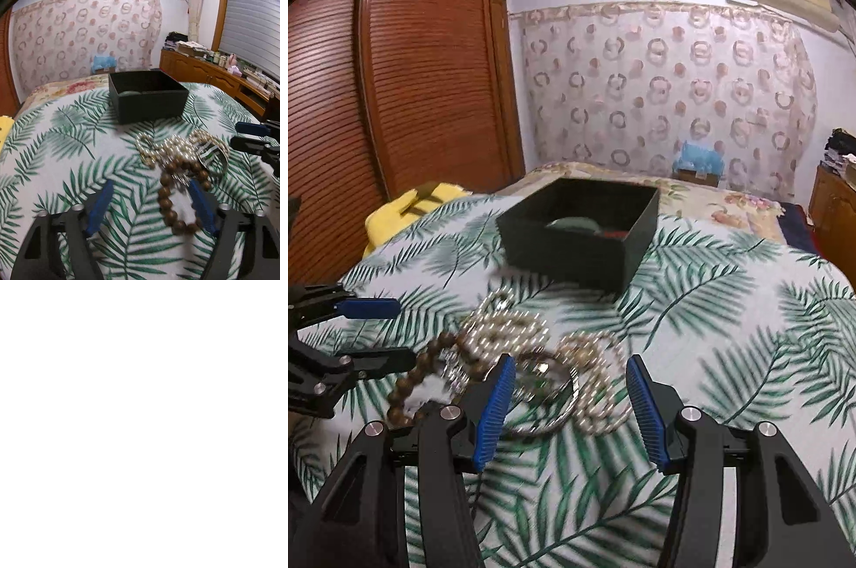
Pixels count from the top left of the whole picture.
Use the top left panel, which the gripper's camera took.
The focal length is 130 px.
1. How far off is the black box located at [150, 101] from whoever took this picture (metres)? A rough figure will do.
0.20 m
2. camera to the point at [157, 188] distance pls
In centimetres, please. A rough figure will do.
15 cm
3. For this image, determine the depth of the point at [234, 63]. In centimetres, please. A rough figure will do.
109 cm
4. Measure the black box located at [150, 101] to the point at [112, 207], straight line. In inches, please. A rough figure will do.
6 in
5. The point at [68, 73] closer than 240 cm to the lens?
yes
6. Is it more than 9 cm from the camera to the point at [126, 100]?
yes
